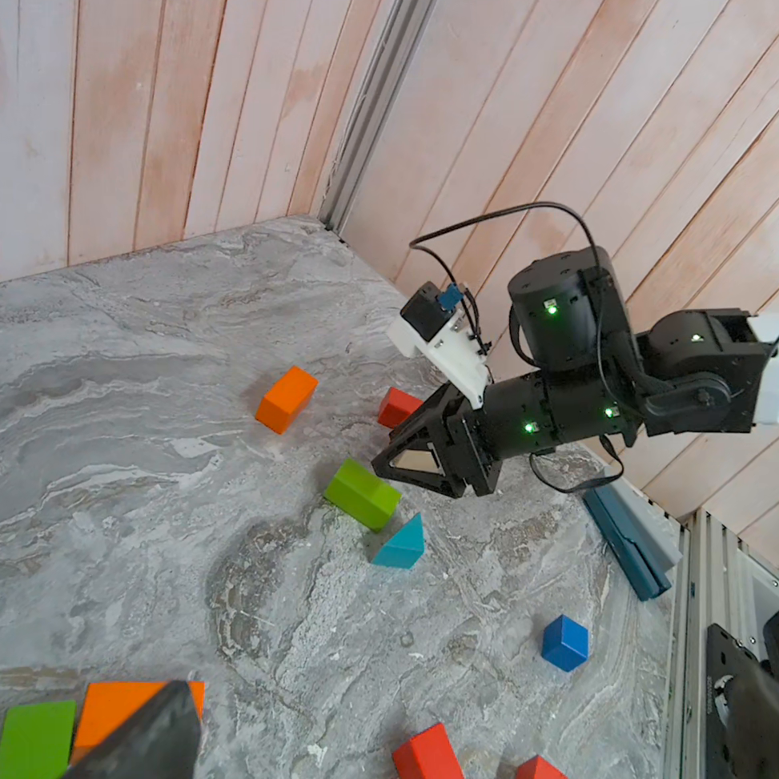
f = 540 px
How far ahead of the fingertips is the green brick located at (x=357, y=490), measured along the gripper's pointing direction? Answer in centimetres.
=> 31.7 centimetres
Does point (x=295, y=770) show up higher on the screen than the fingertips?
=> No
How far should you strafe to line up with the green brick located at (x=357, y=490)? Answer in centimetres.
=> Left 9.1 centimetres
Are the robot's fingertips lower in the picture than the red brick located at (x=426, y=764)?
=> No
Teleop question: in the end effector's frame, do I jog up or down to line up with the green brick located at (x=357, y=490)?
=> Down
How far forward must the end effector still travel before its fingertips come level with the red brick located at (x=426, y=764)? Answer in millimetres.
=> 147 millimetres
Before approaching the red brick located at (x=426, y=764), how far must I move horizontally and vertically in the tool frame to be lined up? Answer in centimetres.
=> Left 2.4 centimetres and down 27.3 centimetres
